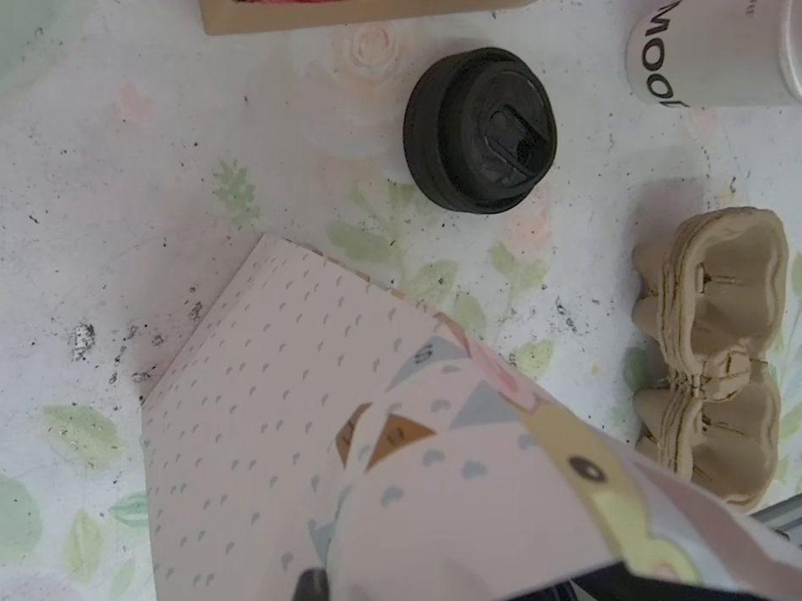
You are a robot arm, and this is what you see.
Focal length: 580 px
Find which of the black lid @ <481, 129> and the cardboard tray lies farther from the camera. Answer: black lid
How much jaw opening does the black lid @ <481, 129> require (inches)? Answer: 3.5
